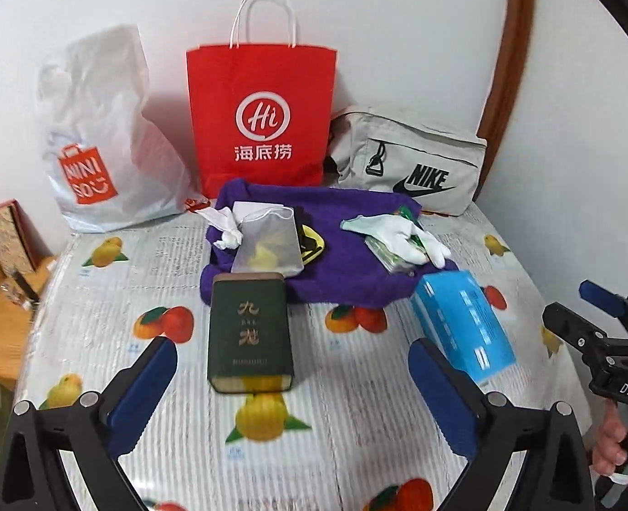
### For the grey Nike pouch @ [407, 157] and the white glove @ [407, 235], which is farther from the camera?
grey Nike pouch

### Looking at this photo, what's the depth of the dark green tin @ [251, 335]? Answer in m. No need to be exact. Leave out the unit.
0.25

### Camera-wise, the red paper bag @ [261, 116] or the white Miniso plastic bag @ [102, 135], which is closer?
white Miniso plastic bag

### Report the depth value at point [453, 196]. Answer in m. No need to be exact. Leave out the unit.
0.53

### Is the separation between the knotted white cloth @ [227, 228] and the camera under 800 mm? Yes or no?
yes

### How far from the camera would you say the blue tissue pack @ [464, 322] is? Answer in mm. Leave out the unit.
297

